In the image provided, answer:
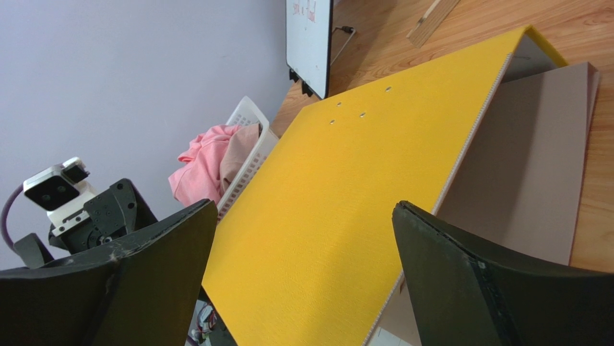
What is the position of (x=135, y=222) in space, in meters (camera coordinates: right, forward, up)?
(-0.192, 0.354, -0.058)

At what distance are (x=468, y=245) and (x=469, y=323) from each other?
0.068 ft

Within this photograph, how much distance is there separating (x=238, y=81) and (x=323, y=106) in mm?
549

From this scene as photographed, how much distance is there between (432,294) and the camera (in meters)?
0.103

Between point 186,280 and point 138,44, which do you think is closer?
point 186,280

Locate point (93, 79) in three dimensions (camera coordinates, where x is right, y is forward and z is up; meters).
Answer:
(-0.505, 0.737, 0.222)

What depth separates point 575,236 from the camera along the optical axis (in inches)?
7.85

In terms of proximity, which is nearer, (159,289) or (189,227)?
(159,289)

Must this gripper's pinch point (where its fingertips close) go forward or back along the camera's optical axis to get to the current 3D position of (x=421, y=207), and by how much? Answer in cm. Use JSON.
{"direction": "forward", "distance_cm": 2.7}

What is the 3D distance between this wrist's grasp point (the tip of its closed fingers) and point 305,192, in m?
0.150

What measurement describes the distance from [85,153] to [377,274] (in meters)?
0.817

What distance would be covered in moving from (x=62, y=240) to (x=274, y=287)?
31.2cm

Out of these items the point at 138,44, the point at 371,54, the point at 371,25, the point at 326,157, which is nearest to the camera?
the point at 326,157

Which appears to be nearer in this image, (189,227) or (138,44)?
(189,227)

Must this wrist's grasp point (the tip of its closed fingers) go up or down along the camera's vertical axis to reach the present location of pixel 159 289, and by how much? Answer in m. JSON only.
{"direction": "down", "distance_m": 0.019}

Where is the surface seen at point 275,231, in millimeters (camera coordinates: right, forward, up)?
(-27, 296, -57)

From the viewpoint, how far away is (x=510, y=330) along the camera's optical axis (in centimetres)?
6.5

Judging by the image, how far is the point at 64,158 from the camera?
72.7 cm

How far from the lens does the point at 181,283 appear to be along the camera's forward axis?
0.112m

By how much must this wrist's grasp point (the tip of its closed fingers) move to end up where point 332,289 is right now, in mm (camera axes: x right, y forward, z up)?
(19, 39, -54)

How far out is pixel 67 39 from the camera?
27.88 inches

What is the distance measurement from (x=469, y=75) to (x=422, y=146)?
2.56 inches

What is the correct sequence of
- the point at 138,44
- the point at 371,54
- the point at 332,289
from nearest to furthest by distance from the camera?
the point at 332,289, the point at 371,54, the point at 138,44

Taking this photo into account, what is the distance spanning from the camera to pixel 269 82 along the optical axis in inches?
36.57

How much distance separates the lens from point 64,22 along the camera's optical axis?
2.305ft

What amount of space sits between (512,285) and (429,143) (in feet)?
0.509

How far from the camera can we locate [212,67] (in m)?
0.855
